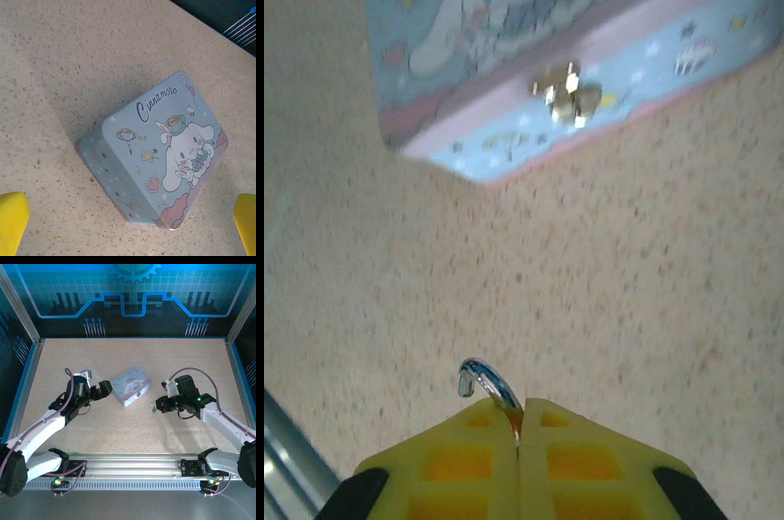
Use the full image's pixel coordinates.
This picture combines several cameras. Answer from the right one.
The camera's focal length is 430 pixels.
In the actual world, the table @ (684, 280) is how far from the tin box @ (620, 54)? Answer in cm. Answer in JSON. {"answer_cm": 10.1}
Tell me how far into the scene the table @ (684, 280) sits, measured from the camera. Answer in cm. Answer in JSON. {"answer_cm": 19.5}
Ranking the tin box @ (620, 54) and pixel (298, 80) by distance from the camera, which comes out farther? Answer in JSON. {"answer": "pixel (298, 80)"}
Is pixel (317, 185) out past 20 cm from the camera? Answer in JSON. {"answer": true}
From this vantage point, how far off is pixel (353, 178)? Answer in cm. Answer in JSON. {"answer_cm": 32.9}
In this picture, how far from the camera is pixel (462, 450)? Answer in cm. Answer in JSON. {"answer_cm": 7.2}
